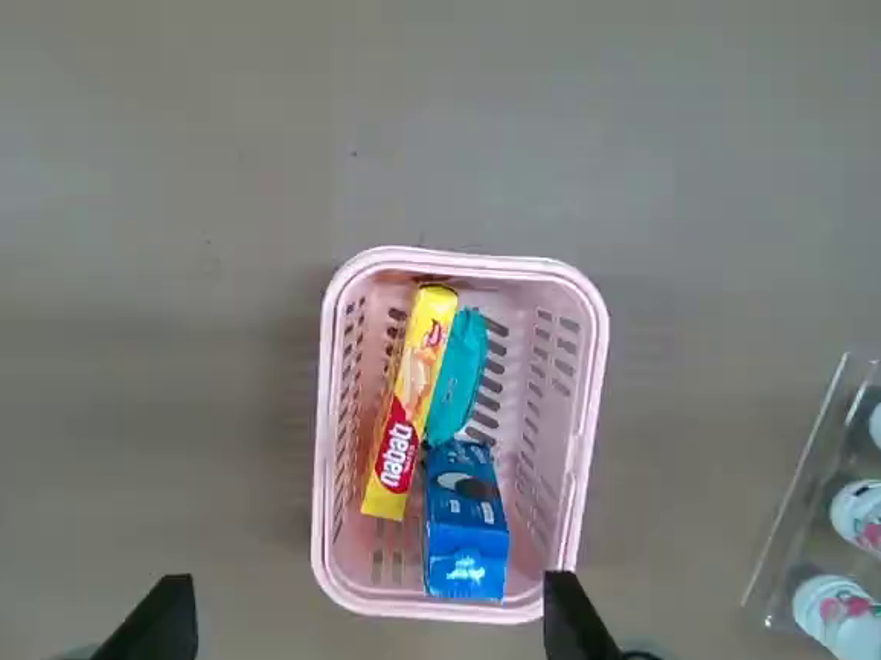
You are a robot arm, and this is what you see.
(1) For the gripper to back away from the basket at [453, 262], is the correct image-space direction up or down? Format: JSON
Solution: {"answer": "down"}
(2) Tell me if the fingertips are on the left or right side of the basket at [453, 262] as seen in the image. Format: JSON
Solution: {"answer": "left"}
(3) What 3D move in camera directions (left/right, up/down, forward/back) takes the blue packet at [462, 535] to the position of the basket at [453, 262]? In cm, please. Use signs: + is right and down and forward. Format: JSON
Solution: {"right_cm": -0.8, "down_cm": -18.8, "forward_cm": -1.4}
